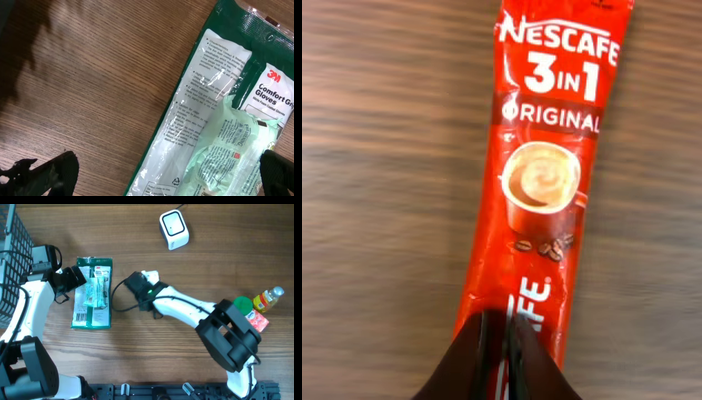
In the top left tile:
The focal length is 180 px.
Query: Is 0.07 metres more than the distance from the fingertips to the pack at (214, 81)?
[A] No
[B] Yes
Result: [A]
